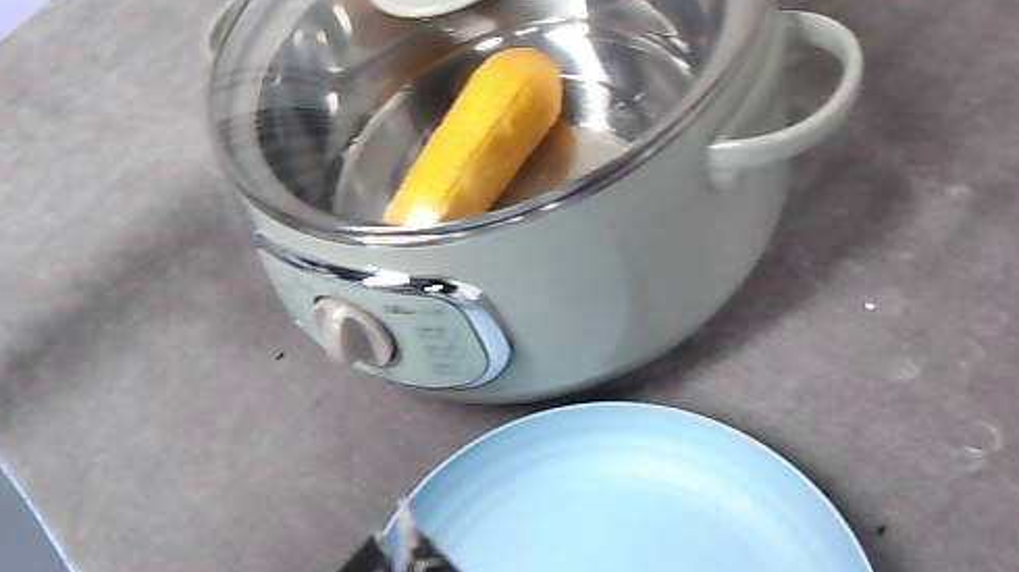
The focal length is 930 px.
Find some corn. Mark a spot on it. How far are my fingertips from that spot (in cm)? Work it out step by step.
Where the fingertips would meet: at (398, 556), depth ≈ 13.4 cm
Corn: at (504, 109), depth ≈ 43.2 cm
Ahead = object depth − fingertip depth = 43.2 − 13.4 = 29.8 cm
Right of the fingertips ≈ 4.8 cm
Down from the fingertips ≈ -14.9 cm
Distance = √(ahead² + right² + down²) = √(29.8² + 4.8² + (-14.9)²) = 33.7 cm
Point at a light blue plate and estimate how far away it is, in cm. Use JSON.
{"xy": [643, 539], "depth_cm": 38.3}
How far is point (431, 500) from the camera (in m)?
0.410
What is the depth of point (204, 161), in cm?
62.2
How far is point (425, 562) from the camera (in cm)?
11.8
